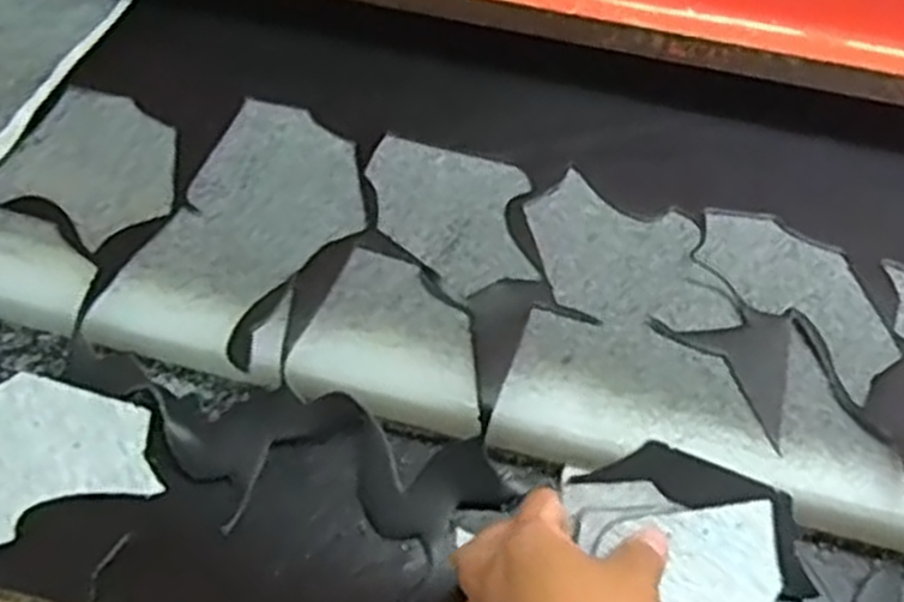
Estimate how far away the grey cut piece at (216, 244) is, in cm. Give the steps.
Edges: (305, 111), (123, 351)
Physical size ≈ 18.2 cm
Apparent size = √((305 - 123)² + (351 - 111)²) = 301 px
Focal length ≈ 940 px
Distance = focal length × physical size / apparent size = 940 × 18.2 / 301 = 56.8 cm
